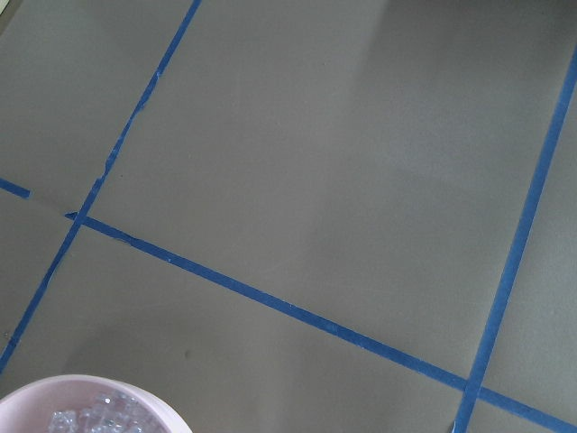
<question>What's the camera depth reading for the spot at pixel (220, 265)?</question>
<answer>0.328 m</answer>
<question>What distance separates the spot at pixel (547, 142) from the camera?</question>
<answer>0.311 m</answer>
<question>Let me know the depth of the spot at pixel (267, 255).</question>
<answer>0.326 m</answer>
